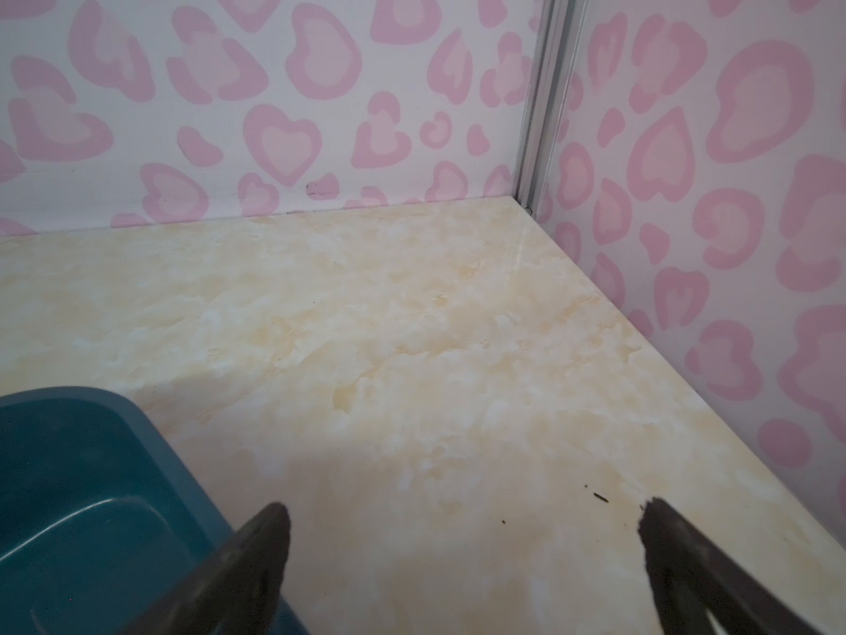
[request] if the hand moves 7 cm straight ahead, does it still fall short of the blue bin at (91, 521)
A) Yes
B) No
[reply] B
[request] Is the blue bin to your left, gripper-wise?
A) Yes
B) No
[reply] A
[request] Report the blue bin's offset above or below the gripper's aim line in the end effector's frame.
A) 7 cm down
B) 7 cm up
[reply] A
